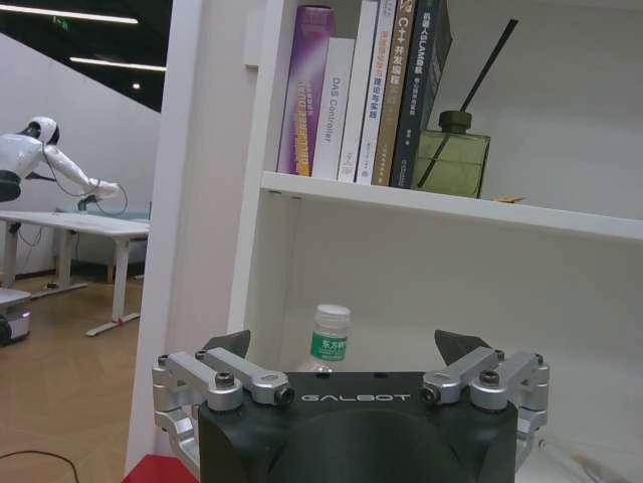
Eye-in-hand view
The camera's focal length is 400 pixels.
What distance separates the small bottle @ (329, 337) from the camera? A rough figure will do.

441 mm

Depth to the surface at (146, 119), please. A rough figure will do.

5012 mm

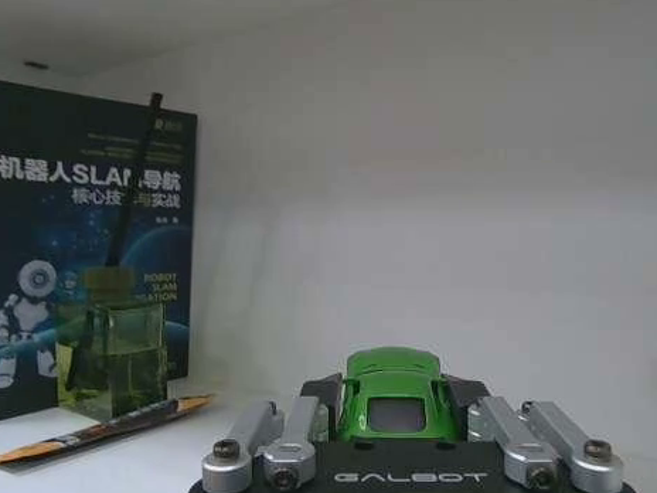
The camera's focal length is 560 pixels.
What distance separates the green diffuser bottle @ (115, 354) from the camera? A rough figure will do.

410 mm

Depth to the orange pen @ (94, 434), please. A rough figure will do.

368 mm

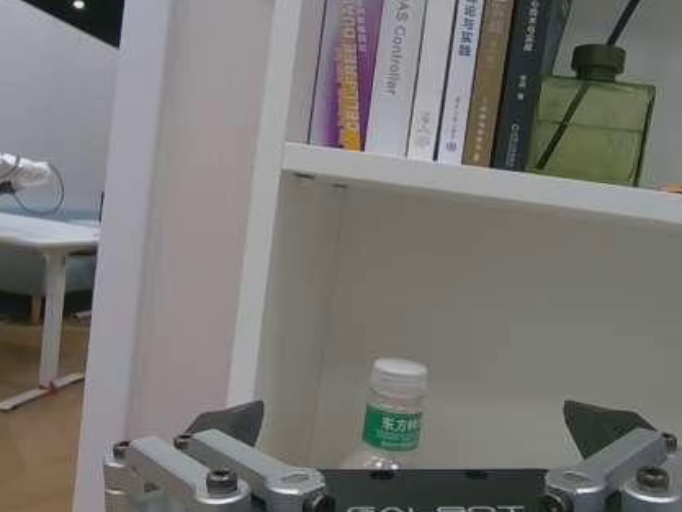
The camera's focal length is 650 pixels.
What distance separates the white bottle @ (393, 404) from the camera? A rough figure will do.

439 mm

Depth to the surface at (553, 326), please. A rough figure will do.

627 mm

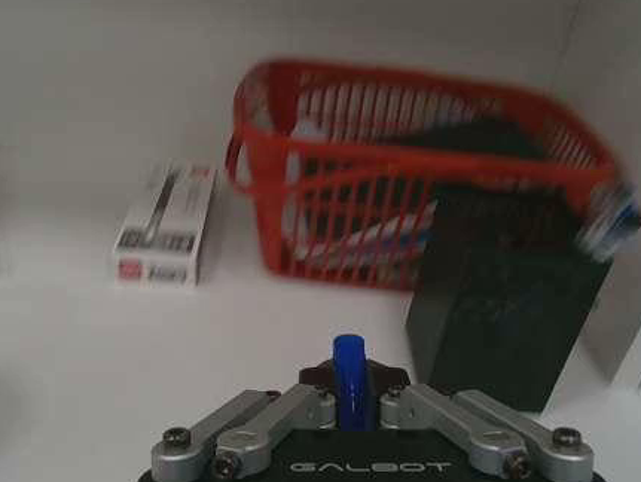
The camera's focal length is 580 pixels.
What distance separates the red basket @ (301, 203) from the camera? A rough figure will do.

363 mm

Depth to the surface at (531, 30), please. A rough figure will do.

473 mm

